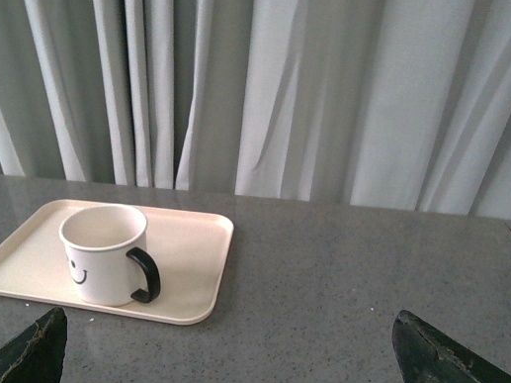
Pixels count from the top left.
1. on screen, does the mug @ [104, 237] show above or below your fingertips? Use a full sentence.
The mug @ [104, 237] appears above the fingertips in the shot.
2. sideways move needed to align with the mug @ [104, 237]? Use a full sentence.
The lateral move that lines the hand up with the mug @ [104, 237] is 12.0 centimeters to the left.
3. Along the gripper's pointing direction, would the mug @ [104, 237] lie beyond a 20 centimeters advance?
yes
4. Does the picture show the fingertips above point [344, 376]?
Yes.
